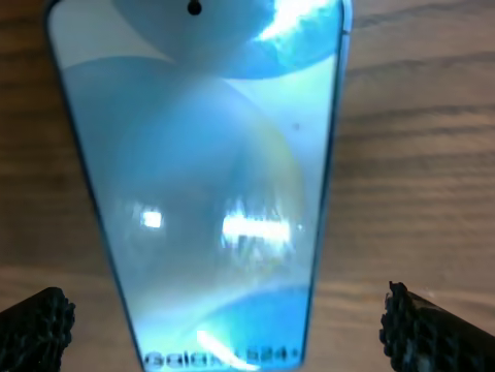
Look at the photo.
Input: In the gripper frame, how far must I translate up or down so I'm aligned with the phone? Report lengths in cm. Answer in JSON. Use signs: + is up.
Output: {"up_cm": 6}
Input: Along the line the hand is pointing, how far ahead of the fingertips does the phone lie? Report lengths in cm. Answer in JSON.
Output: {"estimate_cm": 2}
